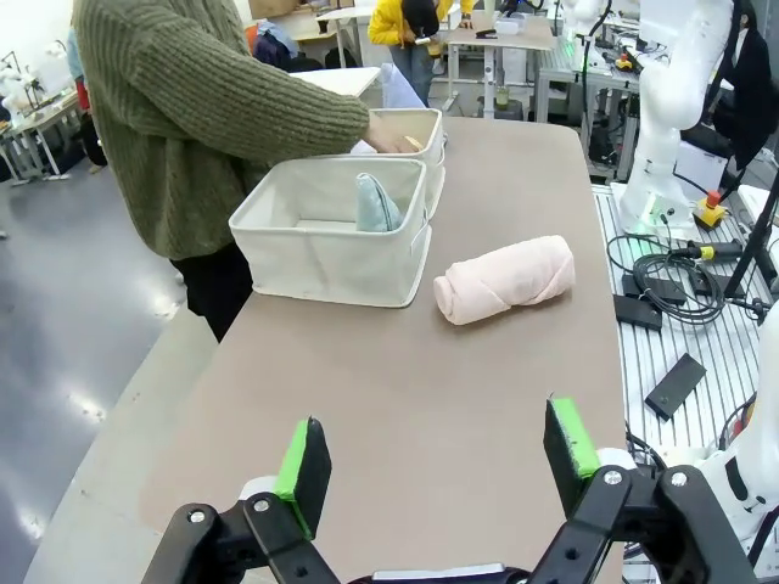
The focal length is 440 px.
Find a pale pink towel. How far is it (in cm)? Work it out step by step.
Location: (528, 273)
Endpoints: (496, 251), (512, 305)
Apparent size = sqrt((512 - 496)^2 + (305 - 251)^2) = 56 px
True size: about 8.3 cm
Depth = focal length * true size / apparent size = 440 * 8.3 / 56 = 65.2 cm
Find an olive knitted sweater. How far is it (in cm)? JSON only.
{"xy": [196, 118], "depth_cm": 59.5}
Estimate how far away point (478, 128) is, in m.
1.111
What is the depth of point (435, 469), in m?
0.490
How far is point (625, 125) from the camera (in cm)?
222.9
